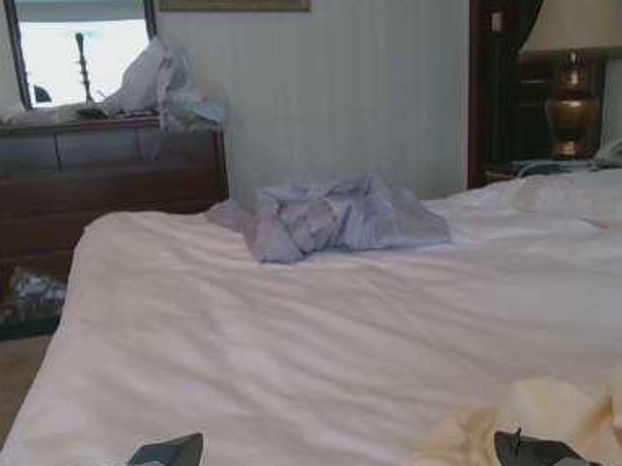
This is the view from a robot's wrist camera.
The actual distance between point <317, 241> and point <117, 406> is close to 63.5 centimetres.
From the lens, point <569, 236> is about 120.2 centimetres away.
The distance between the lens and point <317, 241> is 115.5 centimetres.
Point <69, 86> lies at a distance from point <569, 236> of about 278.2 centimetres.
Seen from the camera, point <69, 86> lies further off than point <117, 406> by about 272.1 centimetres.
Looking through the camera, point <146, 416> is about 54.7 centimetres away.
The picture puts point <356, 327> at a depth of 74.3 centimetres.
